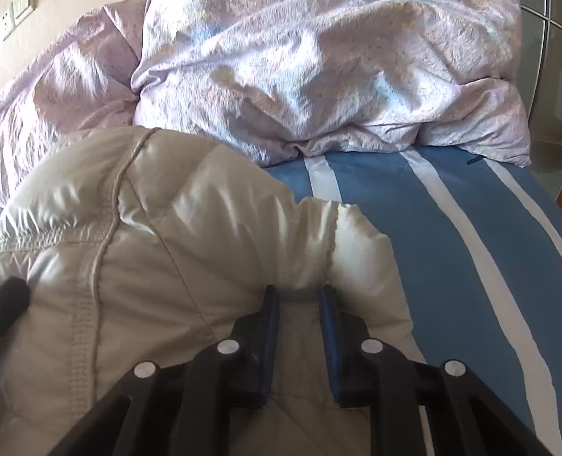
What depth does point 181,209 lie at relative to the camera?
115 mm

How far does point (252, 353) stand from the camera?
76 mm

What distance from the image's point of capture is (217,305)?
0.11 m

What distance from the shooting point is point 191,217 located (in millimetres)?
114

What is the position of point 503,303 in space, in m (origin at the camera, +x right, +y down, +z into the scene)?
(0.184, 0.064, 0.166)

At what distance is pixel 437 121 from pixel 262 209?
12.10 inches

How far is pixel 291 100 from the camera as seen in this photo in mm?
290

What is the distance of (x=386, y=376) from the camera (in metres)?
0.06

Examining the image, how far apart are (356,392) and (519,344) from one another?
187 millimetres

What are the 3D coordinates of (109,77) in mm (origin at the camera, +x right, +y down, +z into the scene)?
(-265, -226, 311)

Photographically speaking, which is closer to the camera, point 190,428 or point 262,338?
point 190,428

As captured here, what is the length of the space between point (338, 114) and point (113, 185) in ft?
0.89

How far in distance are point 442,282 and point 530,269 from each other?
0.11 metres

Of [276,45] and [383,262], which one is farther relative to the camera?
[276,45]

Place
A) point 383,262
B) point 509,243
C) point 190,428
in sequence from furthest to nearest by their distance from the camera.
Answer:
point 509,243 → point 383,262 → point 190,428

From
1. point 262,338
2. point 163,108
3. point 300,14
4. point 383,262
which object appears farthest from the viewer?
point 163,108

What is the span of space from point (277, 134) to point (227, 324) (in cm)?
26.8

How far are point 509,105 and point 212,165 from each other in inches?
16.25

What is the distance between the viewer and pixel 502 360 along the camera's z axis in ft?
0.44

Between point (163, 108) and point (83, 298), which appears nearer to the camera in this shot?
point (83, 298)

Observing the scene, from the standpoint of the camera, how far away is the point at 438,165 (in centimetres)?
30.9

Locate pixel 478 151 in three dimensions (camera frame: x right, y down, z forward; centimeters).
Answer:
(28.5, -11.2, 31.2)

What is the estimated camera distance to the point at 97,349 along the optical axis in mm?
80
